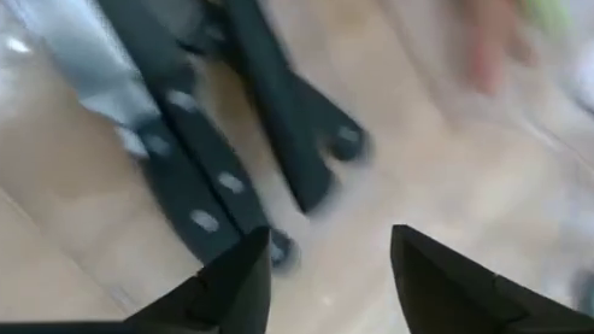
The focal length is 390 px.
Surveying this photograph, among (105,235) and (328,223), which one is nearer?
(105,235)

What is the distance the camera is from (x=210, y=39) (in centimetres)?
15.4

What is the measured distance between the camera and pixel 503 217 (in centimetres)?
29.6

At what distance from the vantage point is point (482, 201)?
0.28m

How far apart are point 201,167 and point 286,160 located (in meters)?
0.04

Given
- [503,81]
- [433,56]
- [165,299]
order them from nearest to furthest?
[165,299], [433,56], [503,81]

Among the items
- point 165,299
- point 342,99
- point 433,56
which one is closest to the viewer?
point 165,299

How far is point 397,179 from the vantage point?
0.23 meters

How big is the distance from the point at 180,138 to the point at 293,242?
0.281 ft

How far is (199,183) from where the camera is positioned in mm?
154

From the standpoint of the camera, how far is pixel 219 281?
0.236 feet

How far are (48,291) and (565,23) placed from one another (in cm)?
35.7

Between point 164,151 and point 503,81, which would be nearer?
point 164,151

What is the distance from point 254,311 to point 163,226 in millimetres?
102

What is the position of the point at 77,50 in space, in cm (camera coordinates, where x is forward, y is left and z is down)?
(13.2, 7.5, -4.0)

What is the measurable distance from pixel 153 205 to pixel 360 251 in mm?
123

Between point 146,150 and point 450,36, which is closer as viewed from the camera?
point 146,150

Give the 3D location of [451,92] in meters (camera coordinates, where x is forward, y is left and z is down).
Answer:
(0.239, -0.094, -0.046)

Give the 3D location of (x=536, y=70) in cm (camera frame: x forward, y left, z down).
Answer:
(27.9, -17.2, -6.9)

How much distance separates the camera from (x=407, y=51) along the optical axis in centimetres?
21.6

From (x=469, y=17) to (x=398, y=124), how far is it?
0.08 meters

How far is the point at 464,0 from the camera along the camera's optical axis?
22.4 centimetres

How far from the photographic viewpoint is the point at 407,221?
0.24 metres
